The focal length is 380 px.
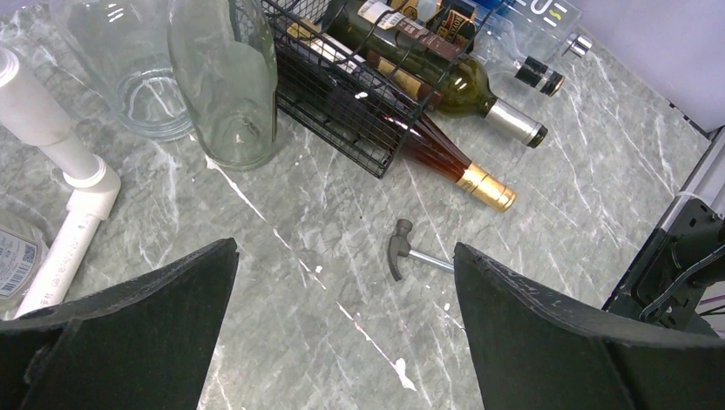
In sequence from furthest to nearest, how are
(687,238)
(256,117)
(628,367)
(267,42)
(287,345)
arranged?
1. (687,238)
2. (287,345)
3. (256,117)
4. (267,42)
5. (628,367)

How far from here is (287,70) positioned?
0.406 m

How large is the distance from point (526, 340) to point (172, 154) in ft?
1.326

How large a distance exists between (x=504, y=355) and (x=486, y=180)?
1.083ft

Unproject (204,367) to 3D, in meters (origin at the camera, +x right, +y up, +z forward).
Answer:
(-0.051, -0.052, 0.119)

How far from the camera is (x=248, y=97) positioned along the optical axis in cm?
30.9

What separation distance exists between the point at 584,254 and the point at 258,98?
41.8cm

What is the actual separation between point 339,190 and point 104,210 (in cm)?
23.0

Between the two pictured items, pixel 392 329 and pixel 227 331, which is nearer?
pixel 227 331

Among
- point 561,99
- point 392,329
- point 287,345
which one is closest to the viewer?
point 287,345

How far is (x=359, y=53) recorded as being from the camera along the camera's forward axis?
441 millimetres

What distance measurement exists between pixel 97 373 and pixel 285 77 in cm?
38.5

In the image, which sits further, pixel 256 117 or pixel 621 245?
pixel 621 245

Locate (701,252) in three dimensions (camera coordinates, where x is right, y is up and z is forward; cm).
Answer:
(39.9, -5.6, 44.1)

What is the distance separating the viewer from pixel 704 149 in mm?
577

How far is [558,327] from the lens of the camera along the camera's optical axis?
0.240 feet

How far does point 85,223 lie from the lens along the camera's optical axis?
1.099ft

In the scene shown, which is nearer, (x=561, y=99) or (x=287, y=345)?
(x=287, y=345)

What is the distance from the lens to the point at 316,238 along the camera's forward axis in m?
0.400

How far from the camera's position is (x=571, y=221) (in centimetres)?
47.6

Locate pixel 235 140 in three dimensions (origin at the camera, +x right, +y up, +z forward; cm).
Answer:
(-11.9, 6.1, 35.3)

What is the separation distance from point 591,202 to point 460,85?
0.240 metres

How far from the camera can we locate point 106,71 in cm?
31.1
